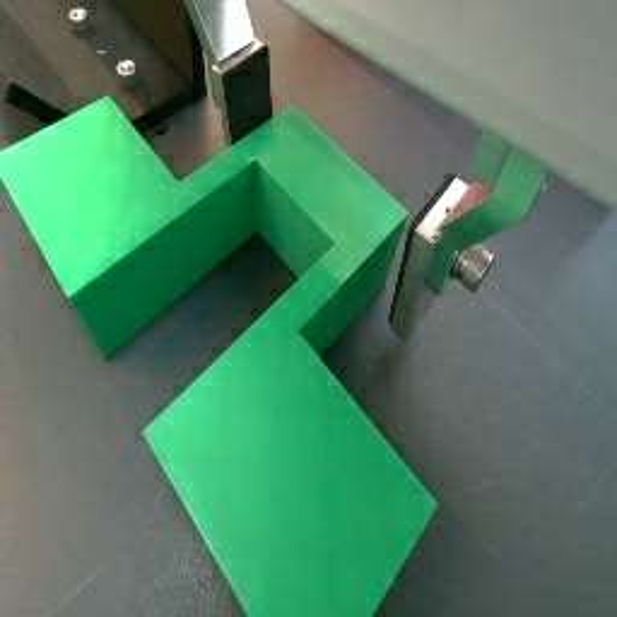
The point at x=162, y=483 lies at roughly 11.8 centimeters from the camera.
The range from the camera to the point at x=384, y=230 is 12.8 centimeters.
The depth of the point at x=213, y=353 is 13.8 centimeters.
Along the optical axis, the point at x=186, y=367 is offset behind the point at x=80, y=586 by 3.0 centimeters.
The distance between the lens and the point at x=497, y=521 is 11.9 centimeters.
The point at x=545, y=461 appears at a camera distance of 12.9 centimeters.
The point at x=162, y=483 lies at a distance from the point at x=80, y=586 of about 2.8 centimeters.
